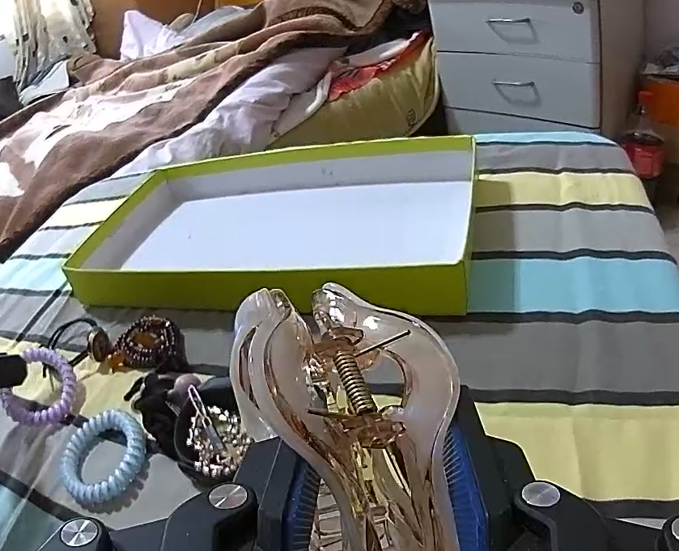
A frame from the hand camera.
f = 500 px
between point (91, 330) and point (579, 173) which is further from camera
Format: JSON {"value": "point (579, 173)"}
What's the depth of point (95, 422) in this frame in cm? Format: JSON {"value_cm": 23.1}
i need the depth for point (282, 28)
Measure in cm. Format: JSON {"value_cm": 106.0}
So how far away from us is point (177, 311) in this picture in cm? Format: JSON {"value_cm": 30.2}
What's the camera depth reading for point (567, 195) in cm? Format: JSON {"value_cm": 30.6}
